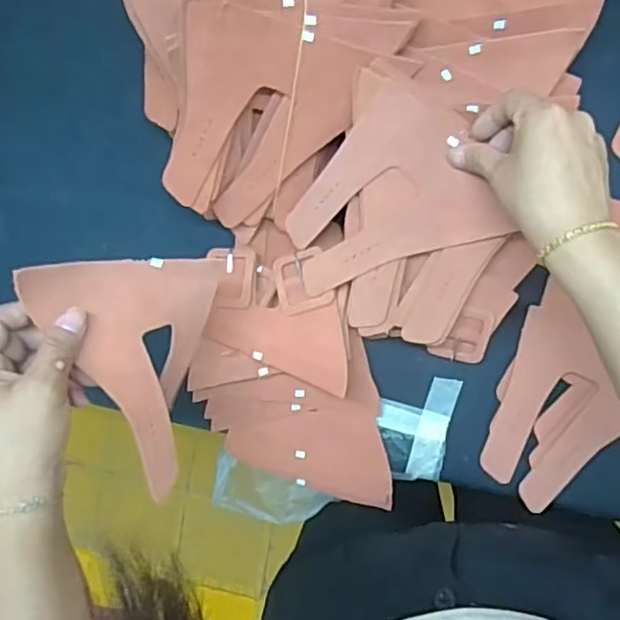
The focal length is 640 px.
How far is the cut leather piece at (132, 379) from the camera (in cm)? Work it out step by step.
Endpoints: (155, 259), (155, 501)
Real size: about 16.6 cm
Size in the image = 501 - 259 = 242 px
Depth = focal length * real size / size in the image = 640 * 16.6 / 242 = 43.9 cm
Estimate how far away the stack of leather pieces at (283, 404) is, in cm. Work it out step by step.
Endpoints: (333, 301), (334, 497)
Real size: about 16.8 cm
Size in the image = sqrt((334 - 333)^2 + (497 - 301)^2) = 196 px
Depth = focal length * real size / size in the image = 640 * 16.8 / 196 = 54.9 cm
